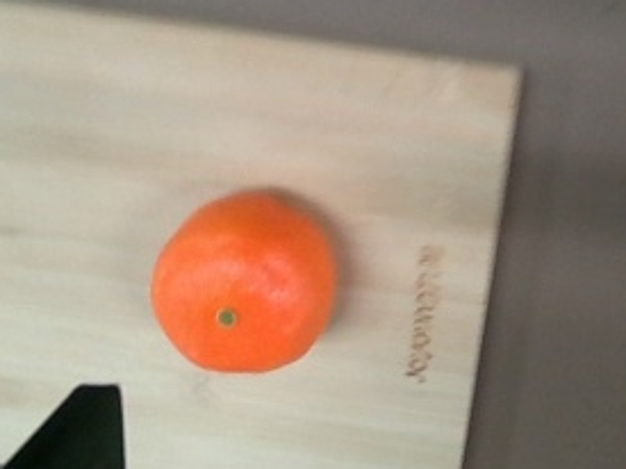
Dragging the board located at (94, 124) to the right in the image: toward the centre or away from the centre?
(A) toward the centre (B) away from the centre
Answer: (A) toward the centre
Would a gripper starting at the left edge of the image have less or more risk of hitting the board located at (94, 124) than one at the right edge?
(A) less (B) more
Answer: (B) more
